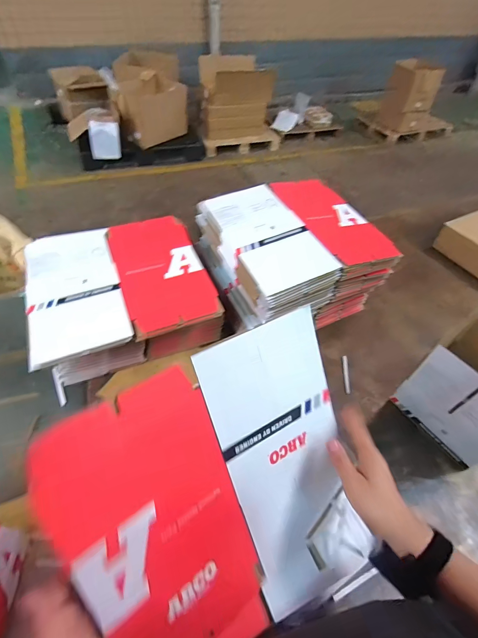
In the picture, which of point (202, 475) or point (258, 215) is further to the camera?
point (258, 215)

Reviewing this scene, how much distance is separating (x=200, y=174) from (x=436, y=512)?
2298mm

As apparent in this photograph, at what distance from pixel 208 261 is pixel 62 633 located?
686 millimetres

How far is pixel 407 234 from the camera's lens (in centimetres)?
102.7

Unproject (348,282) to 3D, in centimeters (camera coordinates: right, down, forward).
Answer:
(23.5, -7.9, 69.1)

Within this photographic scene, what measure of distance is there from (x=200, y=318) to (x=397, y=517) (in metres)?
0.423

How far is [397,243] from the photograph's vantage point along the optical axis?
1.027 m

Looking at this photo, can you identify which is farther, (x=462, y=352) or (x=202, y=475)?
(x=462, y=352)

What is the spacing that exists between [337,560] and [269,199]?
0.687 meters

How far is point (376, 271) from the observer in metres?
0.721

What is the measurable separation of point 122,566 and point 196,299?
0.432 m

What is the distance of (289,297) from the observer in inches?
24.25

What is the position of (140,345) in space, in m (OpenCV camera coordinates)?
(-0.207, 0.056, 0.678)

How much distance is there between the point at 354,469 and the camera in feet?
1.301

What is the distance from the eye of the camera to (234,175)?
241.0 centimetres

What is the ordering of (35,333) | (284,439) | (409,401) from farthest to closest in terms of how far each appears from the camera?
(409,401) > (35,333) > (284,439)

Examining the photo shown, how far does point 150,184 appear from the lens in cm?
225.7

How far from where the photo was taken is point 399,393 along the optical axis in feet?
2.133

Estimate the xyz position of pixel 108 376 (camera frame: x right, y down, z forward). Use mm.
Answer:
(-274, 119, 673)

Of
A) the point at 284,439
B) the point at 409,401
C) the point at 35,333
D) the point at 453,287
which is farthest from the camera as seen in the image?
the point at 453,287

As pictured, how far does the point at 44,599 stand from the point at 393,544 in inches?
13.95

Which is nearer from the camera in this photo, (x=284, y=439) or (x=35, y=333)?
(x=284, y=439)

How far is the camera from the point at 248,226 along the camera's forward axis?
2.347 ft
